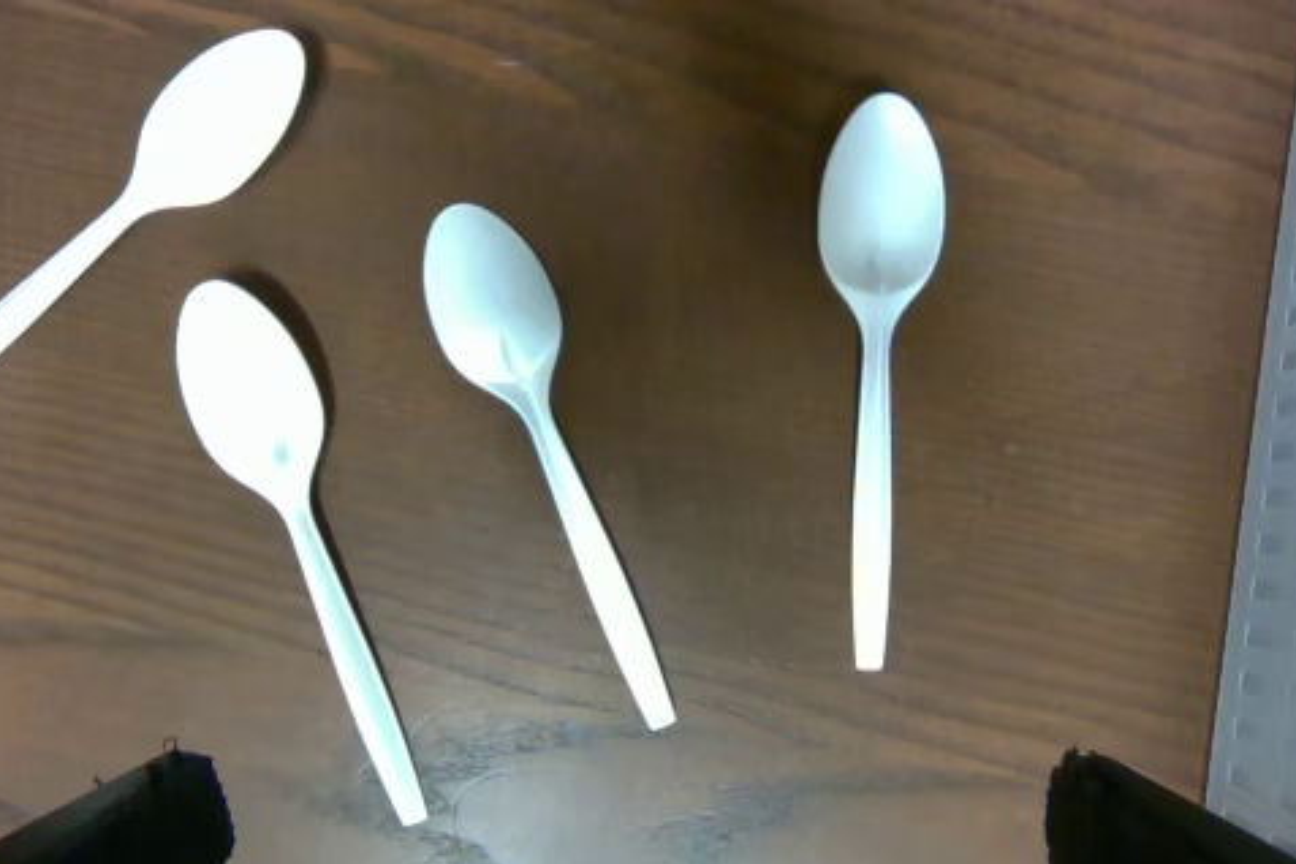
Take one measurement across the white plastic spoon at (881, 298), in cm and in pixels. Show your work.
Real span ≈ 16.9 cm
Endpoints: (881, 93), (881, 667)
Span in pixels = 667 - 93 = 574 px
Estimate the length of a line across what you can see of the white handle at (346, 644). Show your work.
Real span ≈ 9.8 cm
Endpoints: (295, 515), (417, 820)
Span in pixels = √((417 - 295)² + (820 - 515)²) = 328 px
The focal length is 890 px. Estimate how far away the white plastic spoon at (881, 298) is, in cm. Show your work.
Depth = focal length × real span / span in pixels = 890 × 16.9 / 574 = 26.2 cm
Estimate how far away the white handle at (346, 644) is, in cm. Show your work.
Depth = focal length × real span / span in pixels = 890 × 9.8 / 328 = 26.6 cm
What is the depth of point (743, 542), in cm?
26.7
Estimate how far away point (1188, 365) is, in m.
0.270
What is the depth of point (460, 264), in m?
0.263
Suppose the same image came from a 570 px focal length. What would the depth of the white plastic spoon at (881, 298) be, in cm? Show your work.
Depth = focal length × real span / span in pixels = 570 × 16.9 / 574 = 16.8 cm
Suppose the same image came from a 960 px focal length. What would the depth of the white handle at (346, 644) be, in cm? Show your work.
Depth = focal length × real span / span in pixels = 960 × 9.8 / 328 = 28.7 cm
